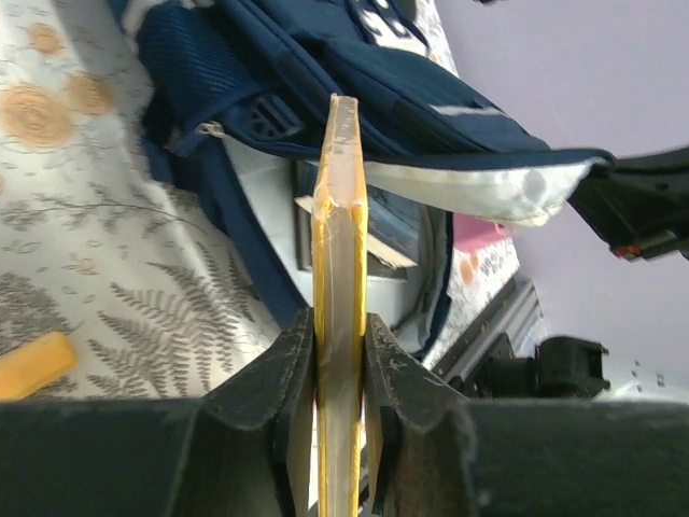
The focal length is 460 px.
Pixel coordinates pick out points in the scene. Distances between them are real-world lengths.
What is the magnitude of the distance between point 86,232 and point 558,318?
2.780ft

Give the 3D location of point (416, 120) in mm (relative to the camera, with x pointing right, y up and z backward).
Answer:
(43, 82, -276)

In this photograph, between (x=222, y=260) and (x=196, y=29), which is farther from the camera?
(x=222, y=260)

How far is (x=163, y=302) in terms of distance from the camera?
31.6 centimetres

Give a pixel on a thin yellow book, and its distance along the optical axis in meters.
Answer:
(339,214), 0.103 meters

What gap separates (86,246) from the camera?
28.5 cm

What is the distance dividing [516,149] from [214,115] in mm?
188

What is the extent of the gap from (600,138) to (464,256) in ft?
1.051

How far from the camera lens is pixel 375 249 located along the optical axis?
1.392ft

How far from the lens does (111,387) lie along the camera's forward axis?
279 mm

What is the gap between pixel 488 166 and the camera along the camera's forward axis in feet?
0.890

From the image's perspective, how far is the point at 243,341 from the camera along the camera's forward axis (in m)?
0.360

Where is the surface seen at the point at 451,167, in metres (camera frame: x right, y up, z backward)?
(0.063, 0.053, -0.270)

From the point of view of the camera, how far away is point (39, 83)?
0.935 ft

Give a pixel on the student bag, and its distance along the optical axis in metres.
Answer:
[394, 98], 0.280 metres

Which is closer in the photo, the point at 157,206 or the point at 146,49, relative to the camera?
the point at 146,49

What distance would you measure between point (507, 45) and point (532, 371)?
0.552m

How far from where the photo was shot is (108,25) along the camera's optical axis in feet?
1.079
